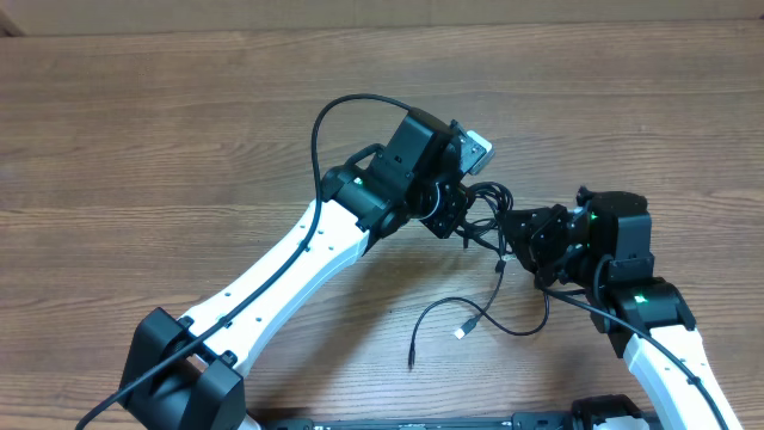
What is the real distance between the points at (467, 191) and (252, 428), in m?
0.384
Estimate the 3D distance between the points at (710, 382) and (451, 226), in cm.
30.8
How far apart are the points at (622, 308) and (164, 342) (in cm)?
43.2
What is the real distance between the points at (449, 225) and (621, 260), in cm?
19.7
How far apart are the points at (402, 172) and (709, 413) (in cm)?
35.4
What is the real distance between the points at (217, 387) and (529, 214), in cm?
48.2
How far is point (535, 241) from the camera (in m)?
0.679
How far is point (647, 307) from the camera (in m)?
0.551
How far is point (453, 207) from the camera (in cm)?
66.8
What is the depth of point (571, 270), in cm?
65.8
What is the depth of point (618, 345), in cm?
56.8
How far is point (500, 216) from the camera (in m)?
0.773
